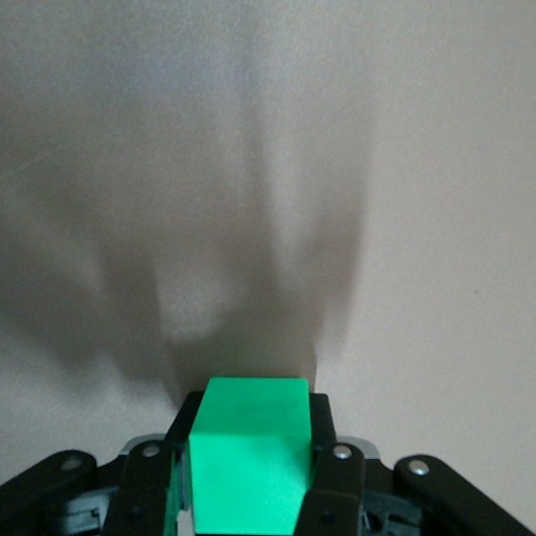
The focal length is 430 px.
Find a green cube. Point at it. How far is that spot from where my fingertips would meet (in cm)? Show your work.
Where the fingertips would meet: at (257, 436), depth ≈ 16.4 cm
Green cube: at (250, 452), depth ≈ 12.0 cm
Ahead = object depth − fingertip depth = 12.0 − 16.4 = -4.4 cm
Right of the fingertips ≈ 0.1 cm
Down from the fingertips ≈ -1.2 cm
Total distance = √(ahead² + right² + down²) = √((-4.4)² + 0.1² + (-1.2)²) = 4.6 cm
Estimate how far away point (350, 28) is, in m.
0.13
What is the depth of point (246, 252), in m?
0.15
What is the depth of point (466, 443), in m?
0.20
